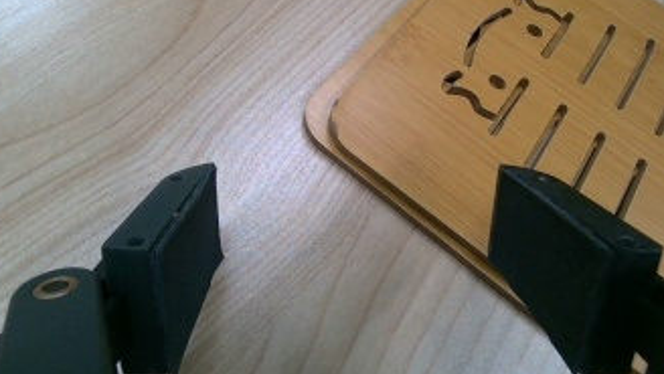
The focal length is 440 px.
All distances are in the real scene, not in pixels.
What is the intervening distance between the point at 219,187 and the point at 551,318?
8.6 cm

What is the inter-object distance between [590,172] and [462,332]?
65mm

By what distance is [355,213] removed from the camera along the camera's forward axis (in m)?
0.128

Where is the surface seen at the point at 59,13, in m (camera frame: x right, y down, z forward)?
(-0.087, -0.055, 0.134)

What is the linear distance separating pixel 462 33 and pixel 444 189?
6.0 centimetres

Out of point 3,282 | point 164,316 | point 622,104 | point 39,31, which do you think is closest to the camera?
point 164,316

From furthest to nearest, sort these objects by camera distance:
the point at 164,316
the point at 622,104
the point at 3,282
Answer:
the point at 622,104
the point at 3,282
the point at 164,316

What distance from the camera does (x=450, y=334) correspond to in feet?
0.393

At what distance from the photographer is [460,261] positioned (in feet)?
0.419

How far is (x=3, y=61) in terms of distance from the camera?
0.410 ft

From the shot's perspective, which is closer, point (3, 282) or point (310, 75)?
point (3, 282)

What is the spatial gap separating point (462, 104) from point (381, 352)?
0.078 m

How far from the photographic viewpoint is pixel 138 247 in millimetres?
65

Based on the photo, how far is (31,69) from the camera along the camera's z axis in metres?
0.125

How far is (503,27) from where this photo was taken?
0.509 ft

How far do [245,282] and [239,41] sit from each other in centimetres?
7.8

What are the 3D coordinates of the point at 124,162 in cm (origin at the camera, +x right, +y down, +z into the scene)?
(-5.8, -0.7, 12.0)

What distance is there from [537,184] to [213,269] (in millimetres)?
77

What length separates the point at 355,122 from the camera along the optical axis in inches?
5.11

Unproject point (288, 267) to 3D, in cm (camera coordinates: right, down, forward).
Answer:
(-1.2, 2.2, 11.8)

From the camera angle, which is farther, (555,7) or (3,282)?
(555,7)

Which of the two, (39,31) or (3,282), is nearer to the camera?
(3,282)

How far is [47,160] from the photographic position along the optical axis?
0.117 meters
